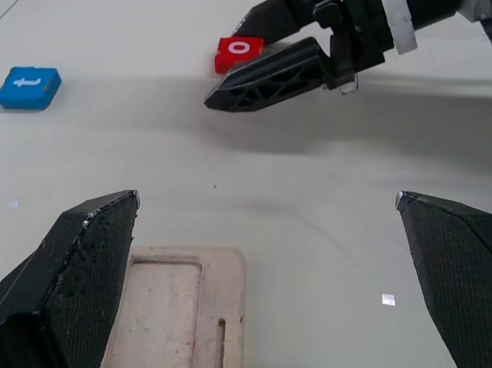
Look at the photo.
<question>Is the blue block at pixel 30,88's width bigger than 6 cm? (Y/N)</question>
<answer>N</answer>
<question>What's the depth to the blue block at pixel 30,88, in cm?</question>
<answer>23.8 cm</answer>
